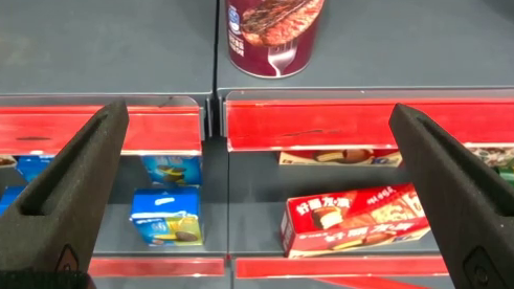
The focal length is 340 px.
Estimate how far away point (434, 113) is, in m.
0.250
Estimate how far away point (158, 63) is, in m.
0.273
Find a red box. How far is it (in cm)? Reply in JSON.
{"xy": [335, 222], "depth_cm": 50.9}
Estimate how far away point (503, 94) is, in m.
0.247
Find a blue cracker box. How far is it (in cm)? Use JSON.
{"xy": [165, 219], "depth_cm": 52.5}
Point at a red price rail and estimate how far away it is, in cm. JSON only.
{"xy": [286, 119], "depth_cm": 25.4}
